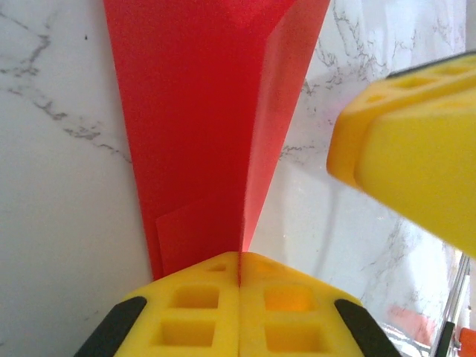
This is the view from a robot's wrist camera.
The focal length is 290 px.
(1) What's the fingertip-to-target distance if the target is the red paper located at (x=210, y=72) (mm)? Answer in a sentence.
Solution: It's 62 mm.
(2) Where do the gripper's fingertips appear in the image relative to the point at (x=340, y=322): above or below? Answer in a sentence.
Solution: In the image, the gripper's fingertips are above the point at (x=340, y=322).
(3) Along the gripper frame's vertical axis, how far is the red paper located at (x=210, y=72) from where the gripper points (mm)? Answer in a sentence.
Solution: It's 58 mm up.
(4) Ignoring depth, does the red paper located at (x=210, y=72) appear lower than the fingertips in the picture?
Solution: No.
